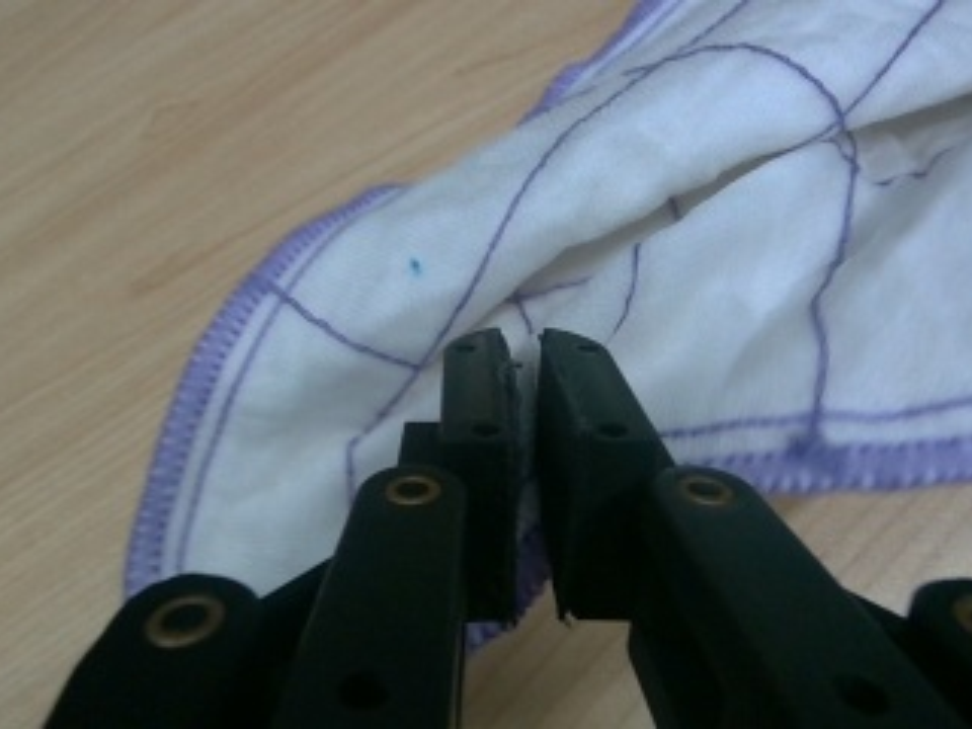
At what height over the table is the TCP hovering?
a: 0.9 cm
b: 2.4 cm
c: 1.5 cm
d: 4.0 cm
d
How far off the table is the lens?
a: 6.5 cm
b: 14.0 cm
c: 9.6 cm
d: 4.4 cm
b
